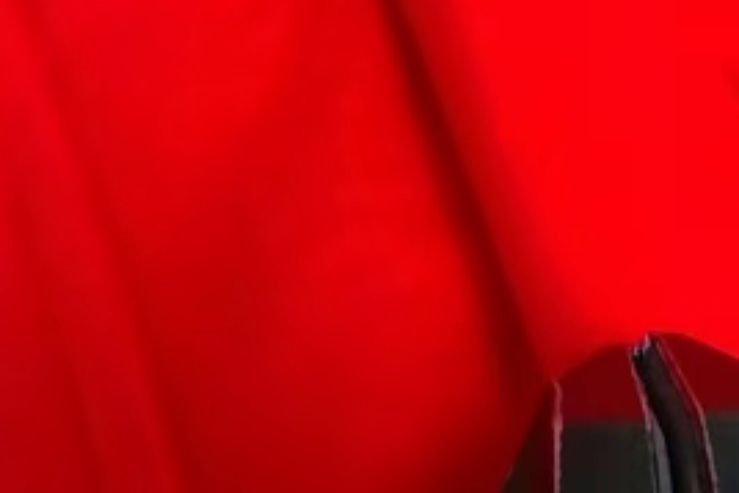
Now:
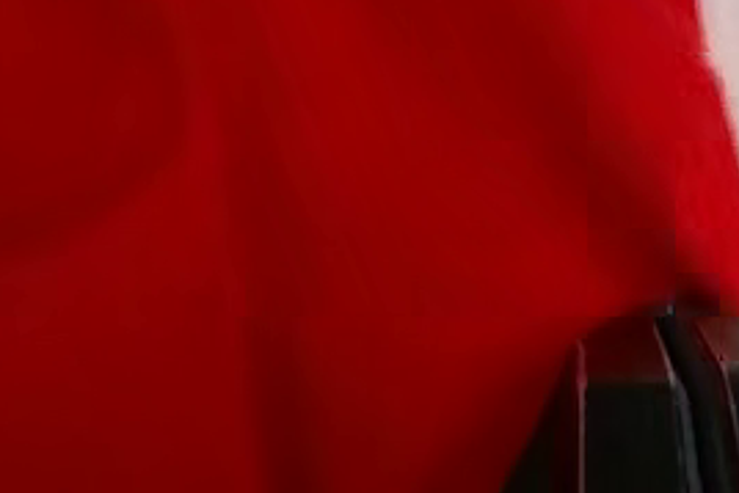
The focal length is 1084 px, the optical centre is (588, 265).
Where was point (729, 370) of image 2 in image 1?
on the gripper
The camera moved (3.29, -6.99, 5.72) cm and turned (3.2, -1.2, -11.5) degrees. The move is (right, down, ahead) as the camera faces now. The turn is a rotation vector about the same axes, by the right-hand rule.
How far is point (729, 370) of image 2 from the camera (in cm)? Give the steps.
In image 1: it moves with the camera, so can't triangulate
Depth by eye ≈ 7.1 cm
